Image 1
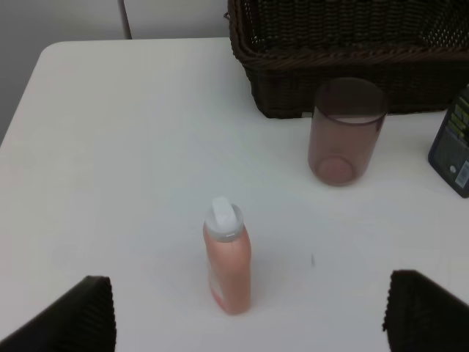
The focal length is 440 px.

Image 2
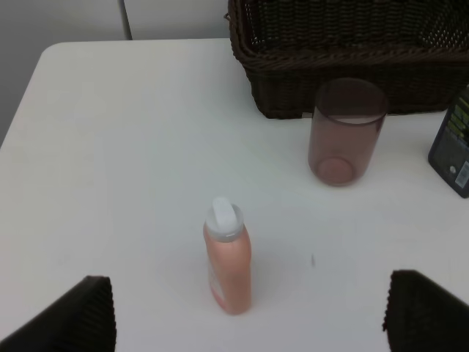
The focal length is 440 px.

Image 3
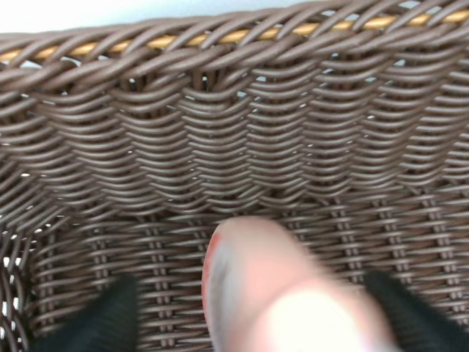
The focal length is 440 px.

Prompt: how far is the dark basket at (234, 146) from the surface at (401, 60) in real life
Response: 61 mm

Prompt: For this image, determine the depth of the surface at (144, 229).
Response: 188 mm

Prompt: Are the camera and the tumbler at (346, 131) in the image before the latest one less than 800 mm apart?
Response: Yes

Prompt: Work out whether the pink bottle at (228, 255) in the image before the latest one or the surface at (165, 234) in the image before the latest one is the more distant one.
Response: The surface at (165, 234) in the image before the latest one

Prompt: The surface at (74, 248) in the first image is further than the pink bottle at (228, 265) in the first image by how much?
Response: 107 mm

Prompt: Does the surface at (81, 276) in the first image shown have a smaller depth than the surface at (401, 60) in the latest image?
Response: No

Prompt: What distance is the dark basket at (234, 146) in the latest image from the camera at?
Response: 161 mm

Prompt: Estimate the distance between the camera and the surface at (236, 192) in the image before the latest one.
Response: 471 mm

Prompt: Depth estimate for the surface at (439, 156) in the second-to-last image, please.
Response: 466 mm

